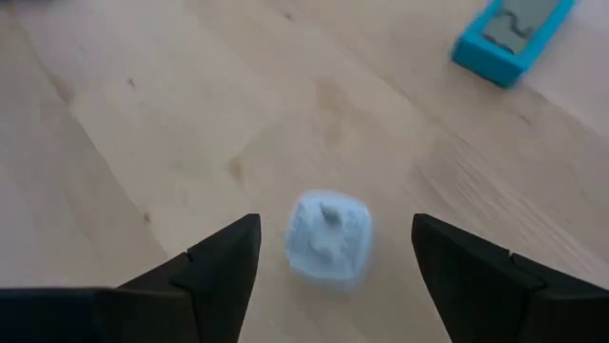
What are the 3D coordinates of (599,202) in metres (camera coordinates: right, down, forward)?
(0.128, 0.013, 0.132)

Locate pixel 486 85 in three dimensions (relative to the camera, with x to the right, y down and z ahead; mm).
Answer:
(92, -45, 155)

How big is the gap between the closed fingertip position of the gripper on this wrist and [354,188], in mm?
42

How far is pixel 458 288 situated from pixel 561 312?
1.15 inches

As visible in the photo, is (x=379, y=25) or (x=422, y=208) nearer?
(x=422, y=208)

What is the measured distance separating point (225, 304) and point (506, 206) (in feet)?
0.418

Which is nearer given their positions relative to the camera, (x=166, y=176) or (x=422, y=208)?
(x=422, y=208)

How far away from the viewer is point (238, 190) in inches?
6.05

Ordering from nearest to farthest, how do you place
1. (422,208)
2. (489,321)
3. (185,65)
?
(489,321) < (422,208) < (185,65)

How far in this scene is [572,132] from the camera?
143mm

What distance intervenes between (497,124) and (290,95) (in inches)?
4.11

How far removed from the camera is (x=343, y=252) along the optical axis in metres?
0.106

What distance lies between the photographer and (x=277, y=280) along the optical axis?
0.138m

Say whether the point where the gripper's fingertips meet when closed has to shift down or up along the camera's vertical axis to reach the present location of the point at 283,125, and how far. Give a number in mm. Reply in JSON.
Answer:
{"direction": "up", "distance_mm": 44}

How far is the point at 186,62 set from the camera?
182 millimetres

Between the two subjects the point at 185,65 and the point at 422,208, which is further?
the point at 185,65

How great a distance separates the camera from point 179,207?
0.507ft

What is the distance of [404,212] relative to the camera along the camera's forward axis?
141 millimetres

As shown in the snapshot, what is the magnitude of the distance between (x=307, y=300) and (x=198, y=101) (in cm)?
12.0

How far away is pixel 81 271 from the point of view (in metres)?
0.151

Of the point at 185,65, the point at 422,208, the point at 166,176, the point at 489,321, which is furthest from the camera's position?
the point at 185,65

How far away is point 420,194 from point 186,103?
0.438ft

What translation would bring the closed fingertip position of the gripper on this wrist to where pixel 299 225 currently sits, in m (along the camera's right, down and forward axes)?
(-0.013, 0.000, 0.001)

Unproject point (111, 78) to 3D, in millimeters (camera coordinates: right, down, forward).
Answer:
(-118, -57, 185)

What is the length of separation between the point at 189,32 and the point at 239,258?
16.2 centimetres

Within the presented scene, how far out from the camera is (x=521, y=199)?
136 mm

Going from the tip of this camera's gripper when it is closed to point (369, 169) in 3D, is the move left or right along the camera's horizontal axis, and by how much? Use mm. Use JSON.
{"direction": "right", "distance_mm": 21}
